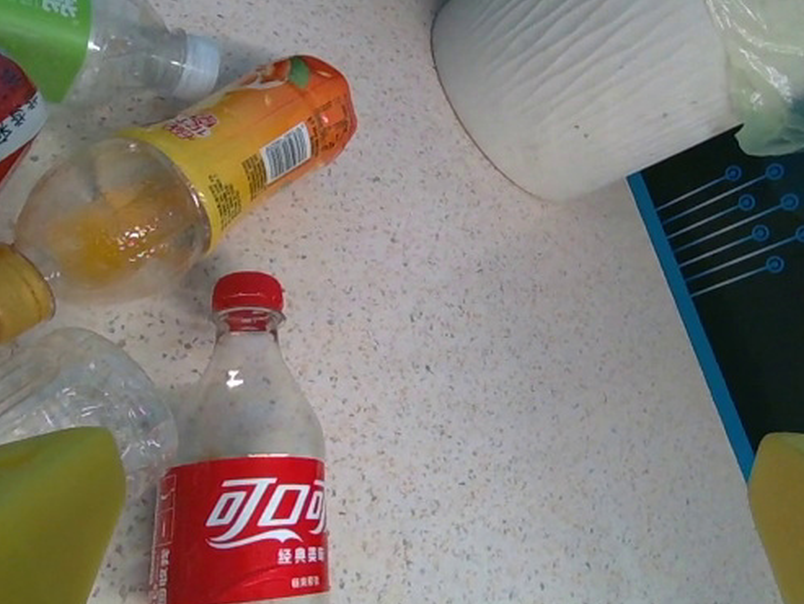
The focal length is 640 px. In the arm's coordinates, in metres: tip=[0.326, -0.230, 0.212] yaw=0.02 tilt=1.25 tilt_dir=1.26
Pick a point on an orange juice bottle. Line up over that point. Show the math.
Orange juice bottle: pixel (119, 219)
Going straight down, the gripper lands at: (28, 589)
Offset right in the picture ≈ -0.023 m (measured in the arm's xy plane; from this camera angle, the point appears right of the landing spot)
Offset up in the picture ≈ 0.116 m
Picture right, in the arm's axes = (cos(yaw), sin(yaw)) = (cos(0.02), sin(0.02)) = (1.000, 0.020)
Picture up, in the arm's axes = (-sin(yaw), cos(yaw)) = (-0.020, 1.000)
Move = offset right * picture right + offset up * picture up = -0.023 * (1.000, 0.020) + 0.116 * (-0.020, 1.000) = (-0.025, 0.116) m
Target = tip + move = (0.326, -0.230) + (-0.025, 0.116) = (0.301, -0.114) m
Distance to move = sqrt((-0.025)^2 + 0.116^2) = 0.119 m
Lined up to begin with (within 0.02 m)? 0.119 >= 0.02, so no
